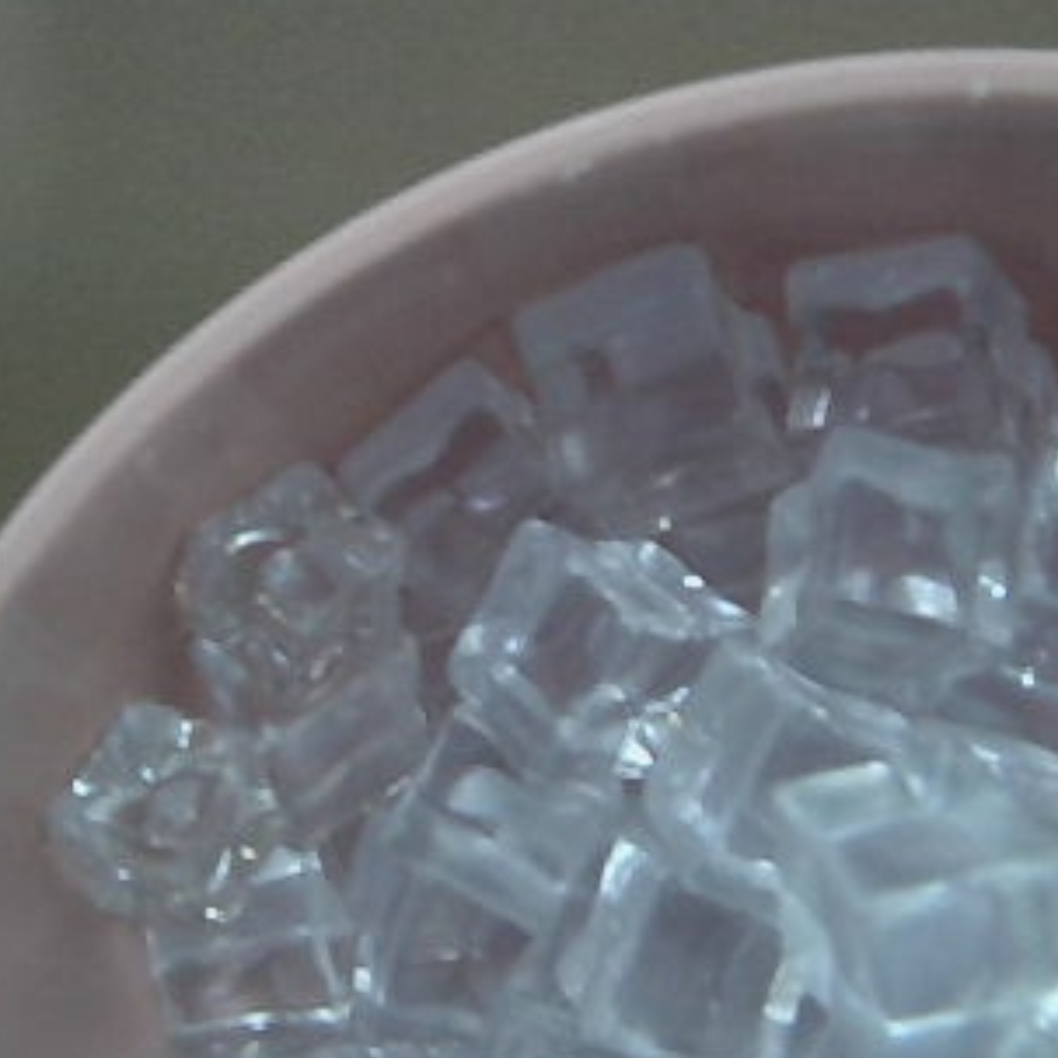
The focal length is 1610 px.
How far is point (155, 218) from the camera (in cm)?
22.5
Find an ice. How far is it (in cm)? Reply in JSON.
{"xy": [162, 825], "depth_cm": 18.3}
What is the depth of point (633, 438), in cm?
17.7
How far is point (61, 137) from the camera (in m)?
0.225
